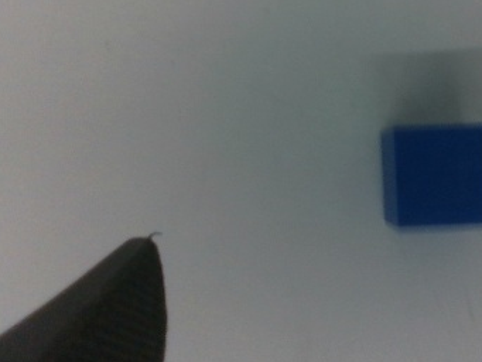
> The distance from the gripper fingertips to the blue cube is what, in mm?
210
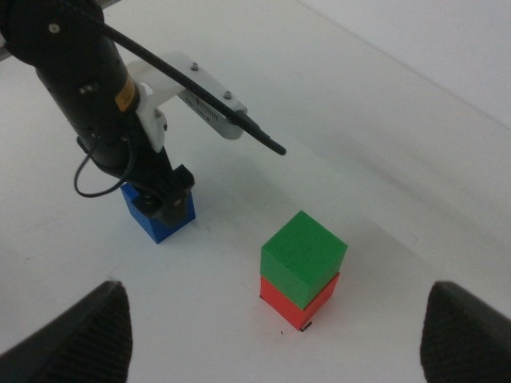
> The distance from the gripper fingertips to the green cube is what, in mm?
262
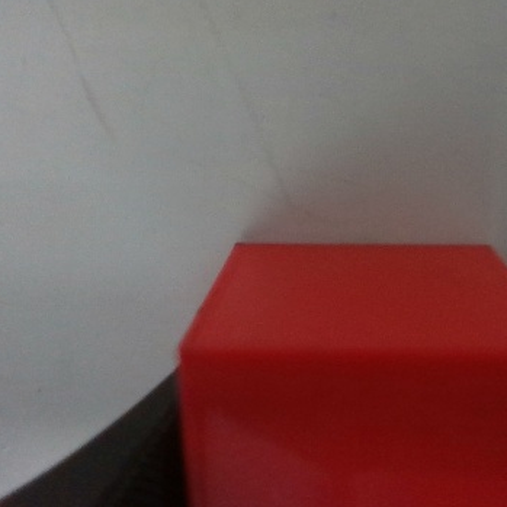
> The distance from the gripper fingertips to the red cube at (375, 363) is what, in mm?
36
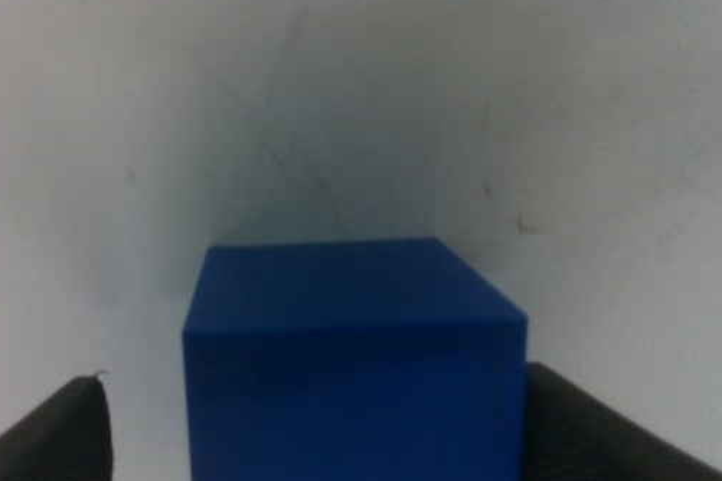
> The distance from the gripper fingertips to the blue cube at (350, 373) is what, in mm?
25
